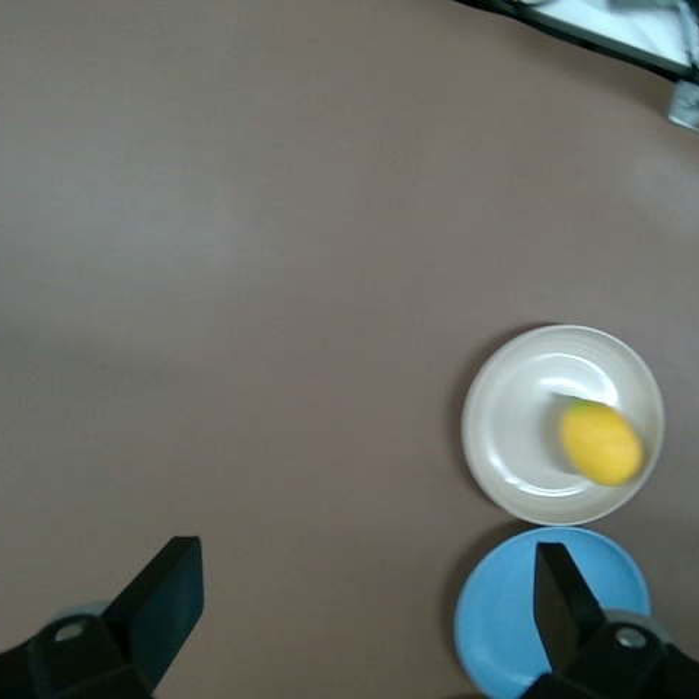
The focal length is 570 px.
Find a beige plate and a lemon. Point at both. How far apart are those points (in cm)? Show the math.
Beige plate: pixel (517, 437), depth ≈ 55.9 cm
Lemon: pixel (602, 443), depth ≈ 51.0 cm
Gap across the image ≈ 6.7 cm
Depth gap = 55.9 - 51.0 = 4.9 cm
Total distance = √(gap across the image² + depth gap²) = √(6.7² + 4.9²) = 8.3 cm
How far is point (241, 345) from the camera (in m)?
0.539
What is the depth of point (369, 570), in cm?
56.4
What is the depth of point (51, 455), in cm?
53.1
